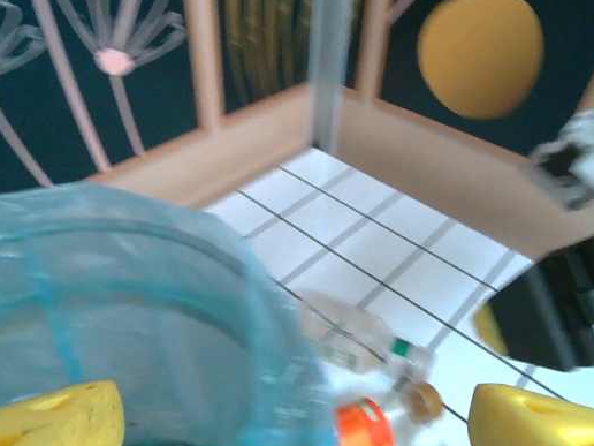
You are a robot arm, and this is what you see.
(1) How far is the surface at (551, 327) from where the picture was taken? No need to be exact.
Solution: 25 centimetres
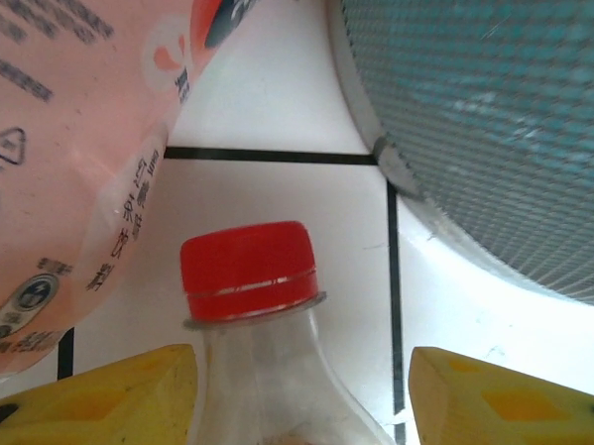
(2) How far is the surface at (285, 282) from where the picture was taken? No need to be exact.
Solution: 8 centimetres
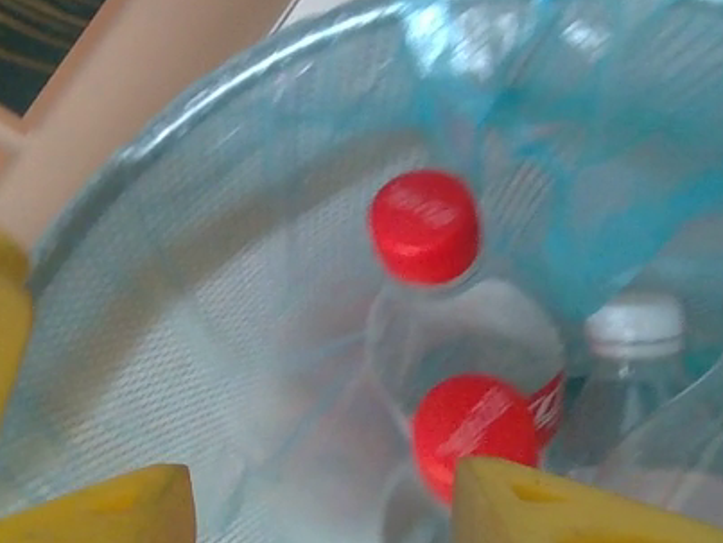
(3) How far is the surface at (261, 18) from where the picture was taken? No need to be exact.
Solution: 67 centimetres
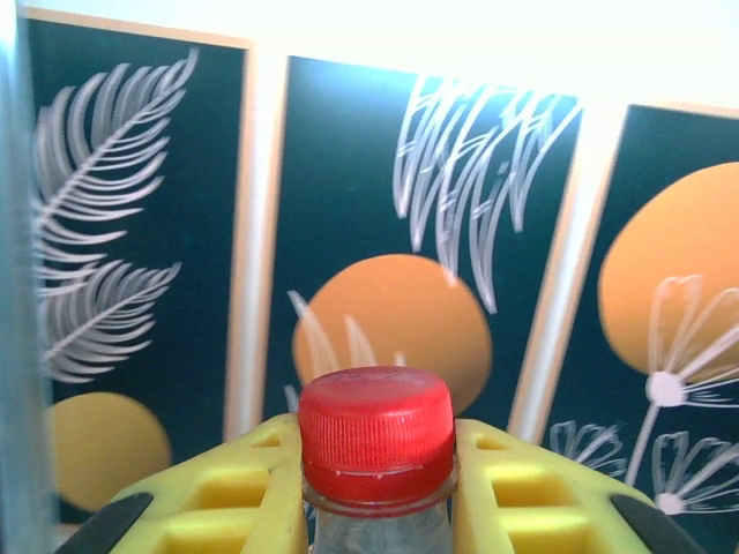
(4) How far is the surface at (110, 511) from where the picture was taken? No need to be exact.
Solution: 6 centimetres
